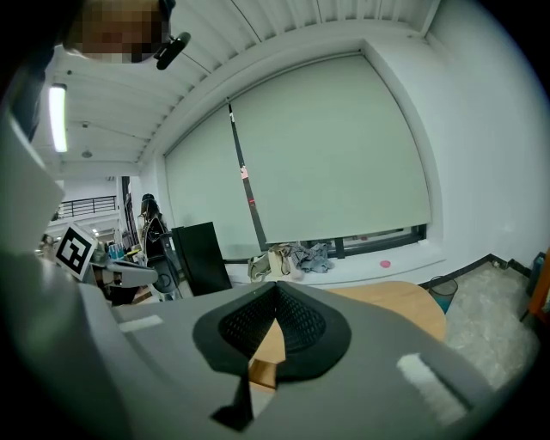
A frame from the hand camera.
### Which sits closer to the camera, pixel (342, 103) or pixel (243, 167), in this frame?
Looks like pixel (342, 103).

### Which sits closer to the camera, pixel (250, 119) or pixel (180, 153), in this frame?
Looks like pixel (250, 119).

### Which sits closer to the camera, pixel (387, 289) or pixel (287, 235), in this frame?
Looks like pixel (387, 289).

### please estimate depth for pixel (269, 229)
Estimated at 1.41 metres.

